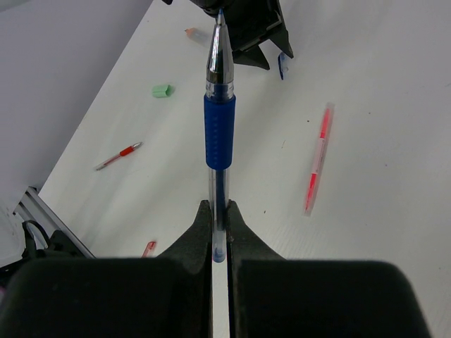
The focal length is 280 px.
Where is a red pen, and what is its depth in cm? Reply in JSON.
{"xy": [320, 151], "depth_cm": 35.1}
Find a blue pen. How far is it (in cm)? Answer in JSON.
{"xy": [220, 100], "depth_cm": 8.5}
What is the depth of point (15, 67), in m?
0.59
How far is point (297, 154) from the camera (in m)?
0.37
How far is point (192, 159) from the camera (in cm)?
45.4
